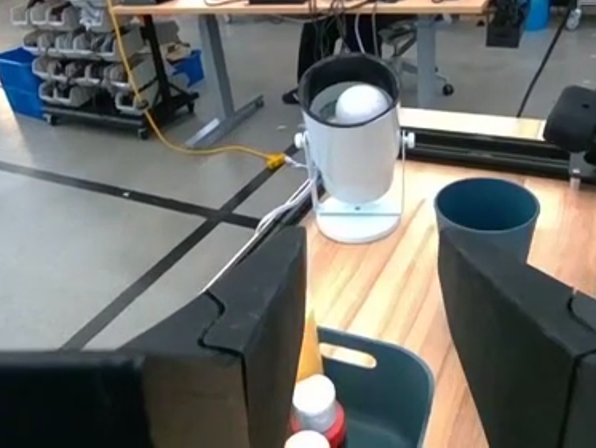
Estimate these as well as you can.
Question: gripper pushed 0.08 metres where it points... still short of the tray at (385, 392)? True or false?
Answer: true

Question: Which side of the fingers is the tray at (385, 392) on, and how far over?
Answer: 3.1 centimetres to the right

